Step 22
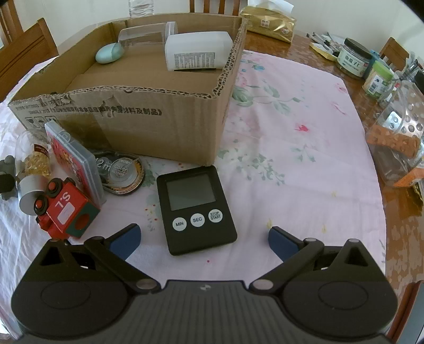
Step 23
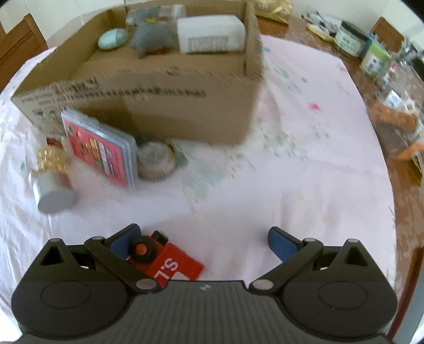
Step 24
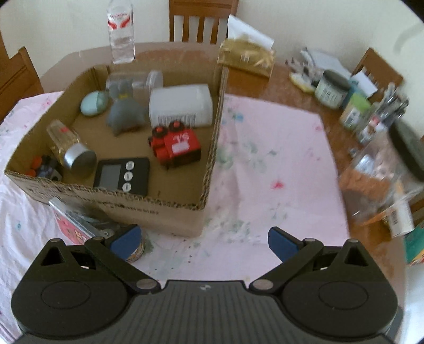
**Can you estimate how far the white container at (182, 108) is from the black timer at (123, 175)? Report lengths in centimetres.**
10.9 centimeters

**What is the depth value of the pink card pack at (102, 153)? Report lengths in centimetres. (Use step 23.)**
13.7 centimeters

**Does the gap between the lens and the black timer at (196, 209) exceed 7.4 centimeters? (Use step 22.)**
yep

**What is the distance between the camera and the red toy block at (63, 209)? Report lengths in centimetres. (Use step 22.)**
12.6 centimeters

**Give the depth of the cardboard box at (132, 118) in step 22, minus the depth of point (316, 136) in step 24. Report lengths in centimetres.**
-18.0 centimeters

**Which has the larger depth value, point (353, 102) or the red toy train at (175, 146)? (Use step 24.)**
point (353, 102)

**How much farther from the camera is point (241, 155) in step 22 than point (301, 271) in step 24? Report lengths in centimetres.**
12.0 centimeters

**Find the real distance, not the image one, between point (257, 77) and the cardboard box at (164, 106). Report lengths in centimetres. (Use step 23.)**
6.8 centimeters

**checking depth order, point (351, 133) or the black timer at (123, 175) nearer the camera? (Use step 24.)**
the black timer at (123, 175)

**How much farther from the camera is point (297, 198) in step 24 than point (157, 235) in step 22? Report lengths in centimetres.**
9.5 centimeters

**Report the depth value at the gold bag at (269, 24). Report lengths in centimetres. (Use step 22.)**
31.8 centimeters

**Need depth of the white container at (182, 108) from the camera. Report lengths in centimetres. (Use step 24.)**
23.7 centimeters

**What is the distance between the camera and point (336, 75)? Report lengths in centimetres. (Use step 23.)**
24.6 centimeters

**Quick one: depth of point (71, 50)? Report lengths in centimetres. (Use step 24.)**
95.6 centimeters

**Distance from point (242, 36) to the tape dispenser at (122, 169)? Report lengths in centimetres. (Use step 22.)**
19.4 centimeters

